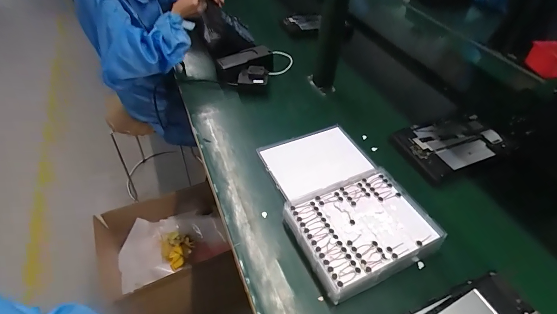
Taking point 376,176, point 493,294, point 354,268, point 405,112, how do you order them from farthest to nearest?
point 405,112 → point 376,176 → point 354,268 → point 493,294

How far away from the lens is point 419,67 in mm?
1307

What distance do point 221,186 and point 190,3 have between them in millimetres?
566

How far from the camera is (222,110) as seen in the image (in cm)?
83.3

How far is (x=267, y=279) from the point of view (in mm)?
486

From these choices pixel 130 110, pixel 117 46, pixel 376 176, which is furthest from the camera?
pixel 130 110

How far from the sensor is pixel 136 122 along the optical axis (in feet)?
3.788

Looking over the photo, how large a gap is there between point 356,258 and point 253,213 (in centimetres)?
19.9

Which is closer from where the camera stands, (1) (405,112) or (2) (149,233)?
(2) (149,233)

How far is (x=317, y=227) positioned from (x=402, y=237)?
5.34 inches

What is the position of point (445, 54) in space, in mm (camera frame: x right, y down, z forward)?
(794, -489, 1490)

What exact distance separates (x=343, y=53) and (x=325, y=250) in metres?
0.888

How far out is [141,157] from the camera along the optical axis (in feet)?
5.424

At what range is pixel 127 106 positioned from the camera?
1133 millimetres

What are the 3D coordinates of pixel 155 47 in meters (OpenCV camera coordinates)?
(-0.334, -0.298, 0.856)

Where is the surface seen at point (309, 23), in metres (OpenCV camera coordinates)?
(0.109, -0.472, 1.111)

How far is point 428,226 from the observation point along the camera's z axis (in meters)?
0.515

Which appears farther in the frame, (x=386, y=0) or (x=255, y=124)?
(x=386, y=0)

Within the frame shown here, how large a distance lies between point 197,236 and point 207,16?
0.683m

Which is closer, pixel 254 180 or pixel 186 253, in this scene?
pixel 254 180

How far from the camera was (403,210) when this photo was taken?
54.1 cm

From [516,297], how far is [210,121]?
2.124 ft

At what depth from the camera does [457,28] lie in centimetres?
143.6
